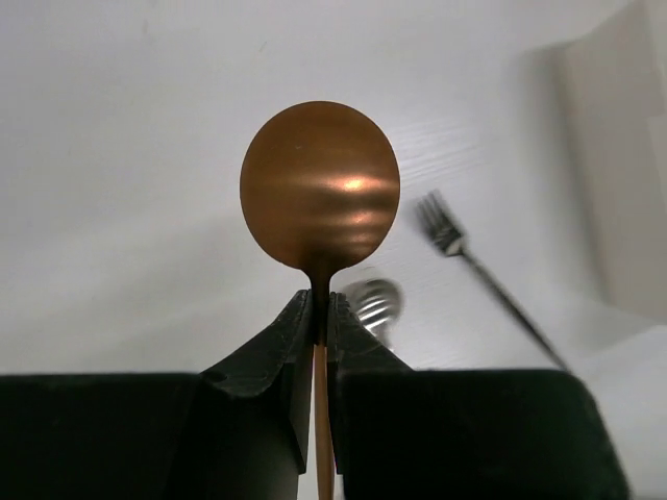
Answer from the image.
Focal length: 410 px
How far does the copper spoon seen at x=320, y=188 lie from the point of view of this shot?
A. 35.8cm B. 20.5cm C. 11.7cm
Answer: C.
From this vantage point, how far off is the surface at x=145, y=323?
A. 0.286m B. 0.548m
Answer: A.
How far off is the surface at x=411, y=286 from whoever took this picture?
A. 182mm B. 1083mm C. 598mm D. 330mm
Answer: D.
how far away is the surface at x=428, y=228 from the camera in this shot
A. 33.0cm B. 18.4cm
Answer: A.
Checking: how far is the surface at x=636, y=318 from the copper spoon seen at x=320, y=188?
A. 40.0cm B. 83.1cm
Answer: A.
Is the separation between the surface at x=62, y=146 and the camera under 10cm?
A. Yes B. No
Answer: B.
